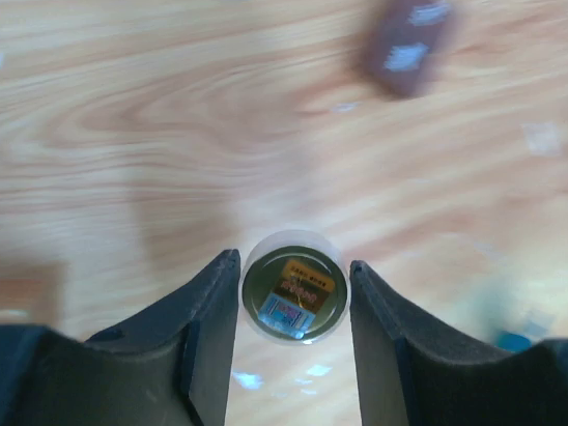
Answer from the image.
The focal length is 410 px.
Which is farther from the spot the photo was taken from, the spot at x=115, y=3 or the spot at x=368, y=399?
the spot at x=115, y=3
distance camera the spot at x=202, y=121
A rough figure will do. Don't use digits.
eight inches
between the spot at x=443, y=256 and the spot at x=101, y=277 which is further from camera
the spot at x=443, y=256
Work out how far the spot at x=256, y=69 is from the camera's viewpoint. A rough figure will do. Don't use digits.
eight inches
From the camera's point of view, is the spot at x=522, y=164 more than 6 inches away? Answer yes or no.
yes
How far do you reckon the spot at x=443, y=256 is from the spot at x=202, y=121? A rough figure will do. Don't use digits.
seven inches
